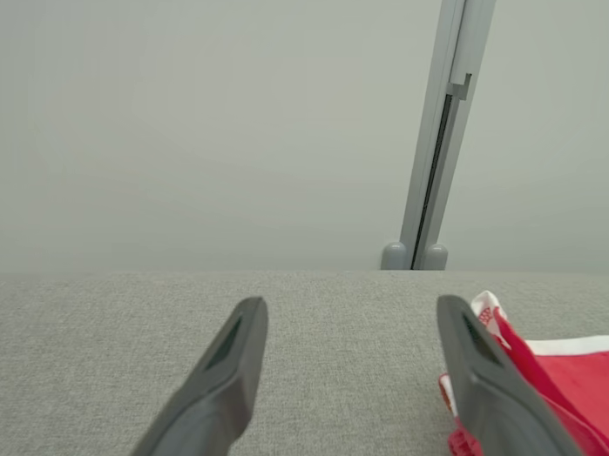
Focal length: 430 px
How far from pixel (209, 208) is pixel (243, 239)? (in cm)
approx. 6.9 centimetres
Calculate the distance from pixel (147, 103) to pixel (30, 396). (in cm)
approx. 45.2 centimetres
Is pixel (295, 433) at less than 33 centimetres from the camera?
yep
